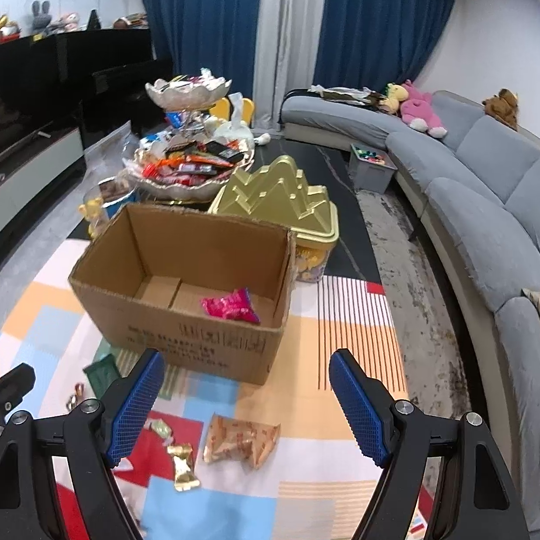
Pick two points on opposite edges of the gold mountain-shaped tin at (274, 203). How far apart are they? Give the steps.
Actual size ≈ 19.4 cm
Endpoints: (233, 172), (334, 248)
Size in pixels = √((334 − 233)² + (248 − 172)²) = 126 px
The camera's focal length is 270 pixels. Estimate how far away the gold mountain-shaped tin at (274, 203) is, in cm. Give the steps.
Distance = focal length × actual size / size in pixels = 270 × 19.4 / 126 = 41.6 cm
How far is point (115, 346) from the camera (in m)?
0.35
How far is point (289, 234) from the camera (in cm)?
31.6
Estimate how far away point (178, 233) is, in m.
0.36
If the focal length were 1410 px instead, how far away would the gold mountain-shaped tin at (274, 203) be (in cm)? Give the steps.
Distance = focal length × actual size / size in pixels = 1410 × 19.4 / 126 = 217.1 cm
